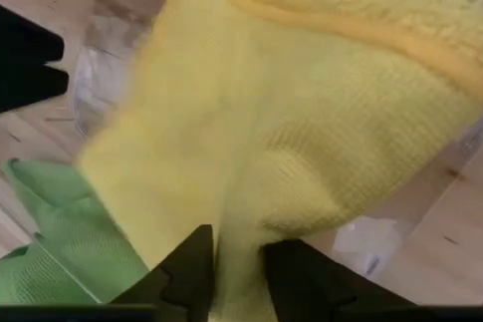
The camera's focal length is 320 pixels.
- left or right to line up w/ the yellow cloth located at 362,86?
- My answer: right.
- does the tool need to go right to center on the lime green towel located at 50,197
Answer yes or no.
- no
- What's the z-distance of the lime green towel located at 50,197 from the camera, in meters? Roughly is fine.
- It's about 0.23 metres away.
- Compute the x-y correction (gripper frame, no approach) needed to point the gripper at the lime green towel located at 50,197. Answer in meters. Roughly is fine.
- Move the gripper 0.13 metres to the left and 0.04 metres down.
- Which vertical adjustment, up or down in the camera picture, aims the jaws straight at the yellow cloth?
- Move the hand up.
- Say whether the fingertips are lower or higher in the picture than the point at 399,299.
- The fingertips are higher in the picture.
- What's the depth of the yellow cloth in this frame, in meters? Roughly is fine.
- I'd say 0.09 metres.
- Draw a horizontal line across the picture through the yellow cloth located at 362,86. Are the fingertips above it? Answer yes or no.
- No.
